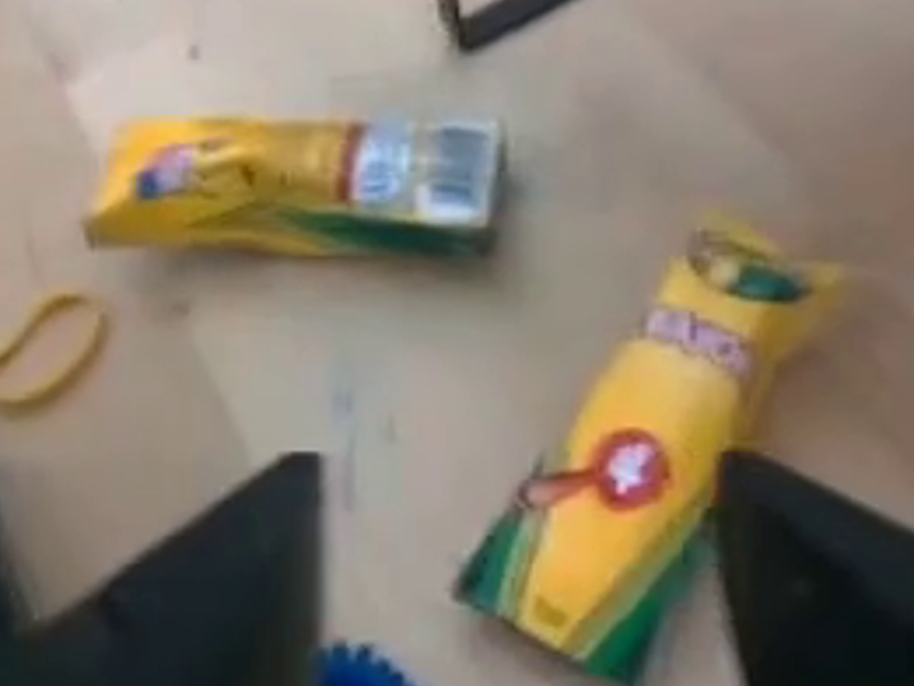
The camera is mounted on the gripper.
When a scanner sweeps this picture from top to bottom, does it reach the yellow crayon pack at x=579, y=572 earlier than the yellow packet at x=320, y=190?
no
Which direction, left or right, should a viewer glance to move from the yellow crayon pack over to the yellow packet at x=320, y=190 in this picture?
left
If this shot were printed on clear film and looked at from the front, would the yellow crayon pack appear on the left or right of the yellow packet at x=320, y=190?
right
